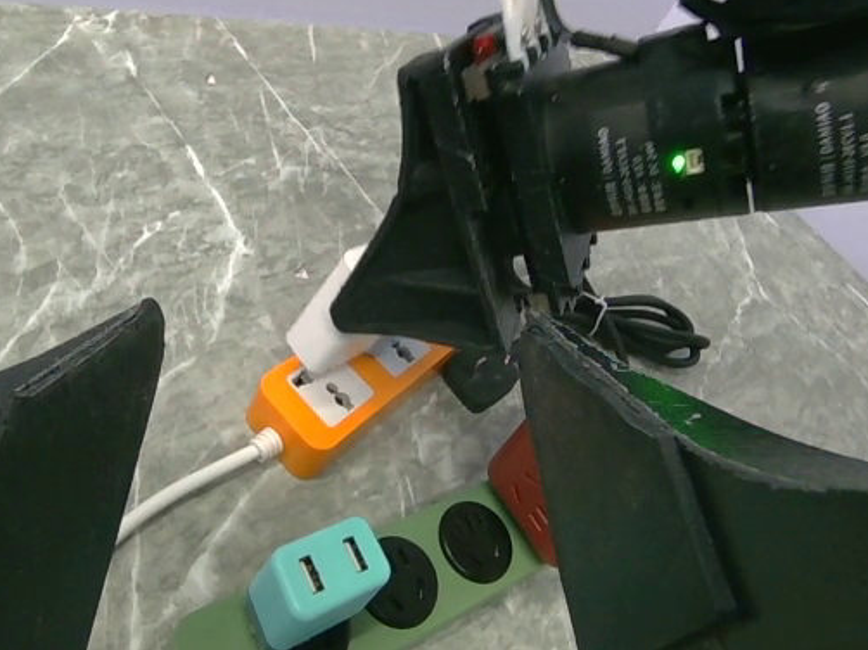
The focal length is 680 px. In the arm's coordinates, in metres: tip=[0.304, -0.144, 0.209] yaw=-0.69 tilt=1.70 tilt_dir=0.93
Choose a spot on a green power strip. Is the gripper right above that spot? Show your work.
Green power strip: pixel (217, 628)
Spot straight below the gripper: (192, 619)
Offset right in the picture ≈ 0.007 m
Offset up in the picture ≈ -0.011 m
Picture right, in the arm's axes = (cos(yaw), sin(yaw)) = (cos(-0.69), sin(-0.69)) = (0.771, -0.637)
Picture up, in the arm's axes = (-sin(yaw), cos(yaw)) = (0.637, 0.771)
Move = offset right · picture right + offset up · picture up = 0.007 · (0.771, -0.637) + (-0.011) · (0.637, 0.771) = (-0.002, -0.013) m
New position = tip + move = (0.304, -0.144) + (-0.002, -0.013) = (0.302, -0.157) m
Distance to move = √((-0.002)² + (-0.013)²) = 0.013 m
Lined up (within 0.02 m)? 0.013 < 0.02, so yes
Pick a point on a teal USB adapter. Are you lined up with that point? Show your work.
Teal USB adapter: pixel (320, 578)
Spot straight below the gripper: (192, 619)
Offset right in the picture ≈ 0.032 m
Offset up in the picture ≈ -0.006 m (measured parallel to the ground, though from here the point appears above the landing spot)
Picture right, in the arm's axes = (cos(yaw), sin(yaw)) = (cos(-0.69), sin(-0.69)) = (0.771, -0.637)
Picture up, in the arm's axes = (-sin(yaw), cos(yaw)) = (0.637, 0.771)
Move = offset right · picture right + offset up · picture up = 0.032 · (0.771, -0.637) + (-0.006) · (0.637, 0.771) = (0.021, -0.025) m
New position = tip + move = (0.304, -0.144) + (0.021, -0.025) = (0.325, -0.169) m
Distance to move = √(0.021² + (-0.025)²) = 0.033 m
Lined up (within 0.02 m)? 0.033 ≥ 0.02, so no
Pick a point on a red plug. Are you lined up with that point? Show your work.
Red plug: pixel (512, 472)
Spot straight below the gripper: (192, 619)
Offset right in the picture ≈ 0.126 m
Offset up in the picture ≈ 0.061 m
Picture right, in the arm's axes = (cos(yaw), sin(yaw)) = (cos(-0.69), sin(-0.69)) = (0.771, -0.637)
Picture up, in the arm's axes = (-sin(yaw), cos(yaw)) = (0.637, 0.771)
Move = offset right · picture right + offset up · picture up = 0.126 · (0.771, -0.637) + 0.061 · (0.637, 0.771) = (0.136, -0.033) m
New position = tip + move = (0.304, -0.144) + (0.136, -0.033) = (0.440, -0.177) m
Distance to move = √(0.136² + (-0.033)²) = 0.140 m
Lined up (within 0.02 m)? 0.140 ≥ 0.02, so no
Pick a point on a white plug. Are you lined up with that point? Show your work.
White plug: pixel (320, 344)
Spot straight below the gripper: (192, 619)
Offset right in the picture ≈ 0.025 m
Offset up in the picture ≈ 0.093 m
Picture right, in the arm's axes = (cos(yaw), sin(yaw)) = (cos(-0.69), sin(-0.69)) = (0.771, -0.637)
Picture up, in the arm's axes = (-sin(yaw), cos(yaw)) = (0.637, 0.771)
Move = offset right · picture right + offset up · picture up = 0.025 · (0.771, -0.637) + 0.093 · (0.637, 0.771) = (0.079, 0.056) m
New position = tip + move = (0.304, -0.144) + (0.079, 0.056) = (0.383, -0.088) m
Distance to move = √(0.079² + 0.056²) = 0.097 m
Lined up (within 0.02 m)? 0.097 ≥ 0.02, so no
